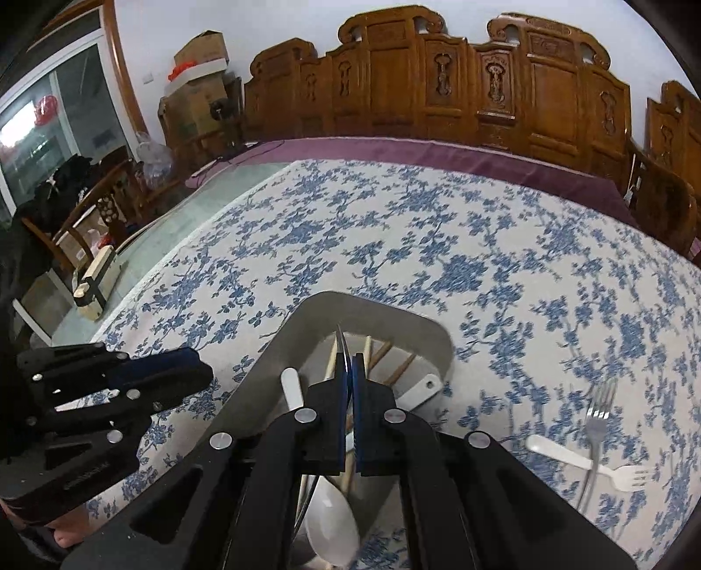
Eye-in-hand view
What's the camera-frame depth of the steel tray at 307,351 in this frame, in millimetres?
Estimated at 234 millimetres.
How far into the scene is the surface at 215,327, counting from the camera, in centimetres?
Somewhere near 28.4 centimetres.
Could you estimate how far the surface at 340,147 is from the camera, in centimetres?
102.1 centimetres, roughly.
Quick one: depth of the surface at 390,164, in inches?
Roughly 20.2 inches from the viewpoint.
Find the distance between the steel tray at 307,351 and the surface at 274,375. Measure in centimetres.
4.3 centimetres or so.
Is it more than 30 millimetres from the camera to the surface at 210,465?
Yes.
